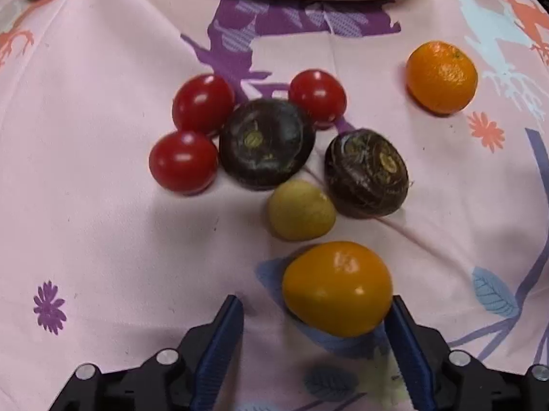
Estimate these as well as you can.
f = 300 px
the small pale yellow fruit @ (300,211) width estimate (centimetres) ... 2.8
